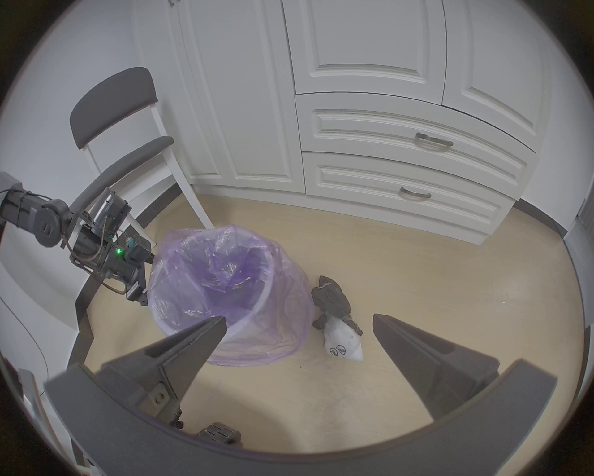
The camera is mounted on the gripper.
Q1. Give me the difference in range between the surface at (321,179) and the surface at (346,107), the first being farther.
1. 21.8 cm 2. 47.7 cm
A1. 1.

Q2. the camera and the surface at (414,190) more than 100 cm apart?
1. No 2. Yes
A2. 1.

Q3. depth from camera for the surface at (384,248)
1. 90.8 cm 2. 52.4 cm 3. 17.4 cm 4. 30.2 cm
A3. 2.

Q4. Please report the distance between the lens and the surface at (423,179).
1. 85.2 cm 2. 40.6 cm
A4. 2.

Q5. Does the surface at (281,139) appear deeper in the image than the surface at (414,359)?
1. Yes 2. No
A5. 1.

